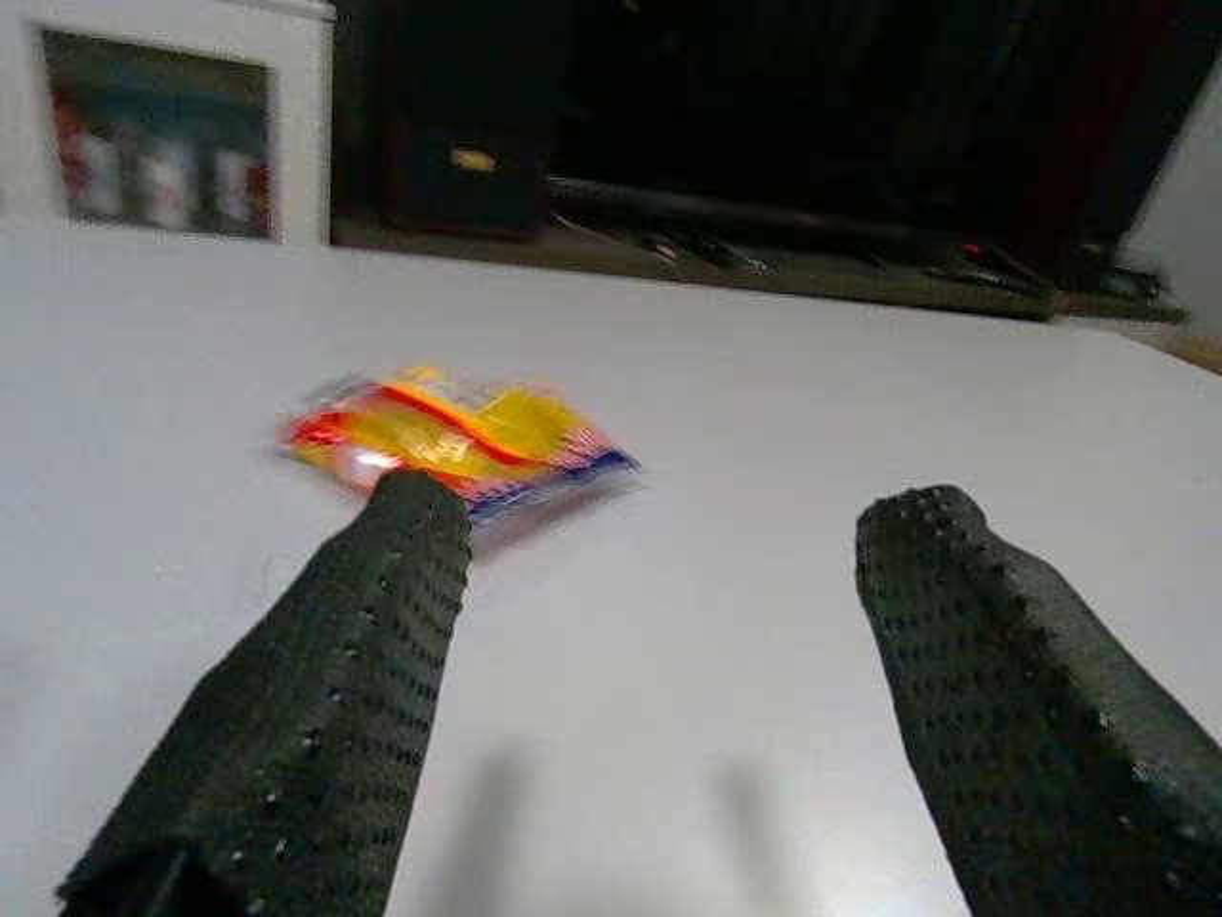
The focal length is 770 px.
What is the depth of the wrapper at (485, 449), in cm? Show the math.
Actual size: about 12.9 cm
Edge pixels: (296, 415), (602, 471)
Size in the image = sqrt((602 - 296)^2 + (471 - 415)^2) = 311 px
Depth = focal length * actual size / size in the image = 770 * 12.9 / 311 = 31.9 cm
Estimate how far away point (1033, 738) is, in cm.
6.5
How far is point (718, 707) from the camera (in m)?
0.23
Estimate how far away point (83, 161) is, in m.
0.92
